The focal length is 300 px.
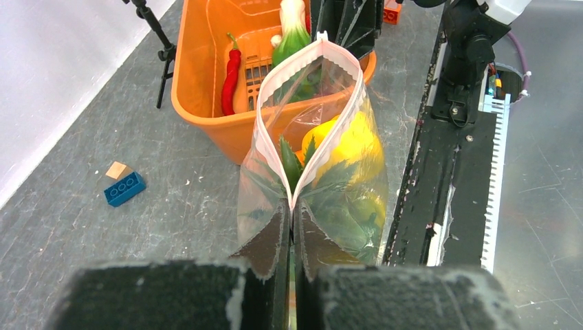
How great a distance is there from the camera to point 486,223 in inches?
16.23

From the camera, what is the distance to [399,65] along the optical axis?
0.580 metres

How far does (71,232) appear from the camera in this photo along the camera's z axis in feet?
1.701

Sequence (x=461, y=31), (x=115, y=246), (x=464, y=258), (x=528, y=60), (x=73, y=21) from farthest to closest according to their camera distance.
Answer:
(x=73, y=21)
(x=528, y=60)
(x=115, y=246)
(x=461, y=31)
(x=464, y=258)

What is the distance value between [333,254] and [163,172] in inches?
21.09

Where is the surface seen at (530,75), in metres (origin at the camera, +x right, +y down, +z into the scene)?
(0.404, -0.157, 0.508)

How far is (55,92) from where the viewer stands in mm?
636

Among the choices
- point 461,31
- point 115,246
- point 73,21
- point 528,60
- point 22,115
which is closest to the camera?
point 461,31

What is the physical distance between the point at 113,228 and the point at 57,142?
284 mm

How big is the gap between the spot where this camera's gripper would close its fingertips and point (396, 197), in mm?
342

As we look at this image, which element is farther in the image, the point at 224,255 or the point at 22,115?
the point at 22,115

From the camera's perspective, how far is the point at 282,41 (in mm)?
539

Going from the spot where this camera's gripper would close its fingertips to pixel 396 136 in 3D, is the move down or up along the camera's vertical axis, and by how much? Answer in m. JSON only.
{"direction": "up", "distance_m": 0.069}

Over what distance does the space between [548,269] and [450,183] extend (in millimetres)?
155

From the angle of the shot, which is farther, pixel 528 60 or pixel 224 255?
pixel 528 60

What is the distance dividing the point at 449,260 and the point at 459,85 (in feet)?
0.992

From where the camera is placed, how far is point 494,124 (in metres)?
0.482

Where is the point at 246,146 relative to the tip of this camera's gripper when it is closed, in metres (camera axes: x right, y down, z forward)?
(-0.070, -0.046, 0.283)

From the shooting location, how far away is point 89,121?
650 millimetres

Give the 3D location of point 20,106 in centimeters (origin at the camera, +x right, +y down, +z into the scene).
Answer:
(-55.0, -11.9, 58.8)

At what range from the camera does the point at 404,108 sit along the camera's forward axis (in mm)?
529

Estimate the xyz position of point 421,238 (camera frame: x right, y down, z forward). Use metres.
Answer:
(0.177, 0.103, 0.418)

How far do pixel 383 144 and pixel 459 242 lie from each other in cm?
18.8

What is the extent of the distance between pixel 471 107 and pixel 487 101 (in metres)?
0.038

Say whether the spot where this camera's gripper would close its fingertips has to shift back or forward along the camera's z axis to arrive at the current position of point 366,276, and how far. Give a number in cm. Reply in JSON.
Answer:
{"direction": "back", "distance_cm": 11.6}

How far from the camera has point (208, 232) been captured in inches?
18.76

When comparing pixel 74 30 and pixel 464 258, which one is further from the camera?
pixel 74 30
